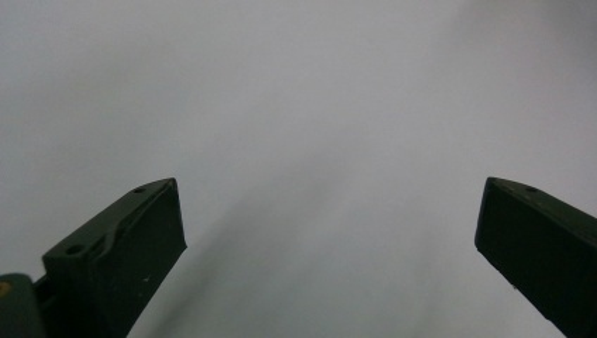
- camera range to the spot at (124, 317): 6.6 centimeters
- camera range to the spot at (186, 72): 15.9 centimeters
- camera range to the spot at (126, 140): 13.9 centimeters
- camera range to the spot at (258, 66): 17.1 centimeters
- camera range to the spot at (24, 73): 13.9 centimeters
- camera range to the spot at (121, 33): 15.8 centimeters
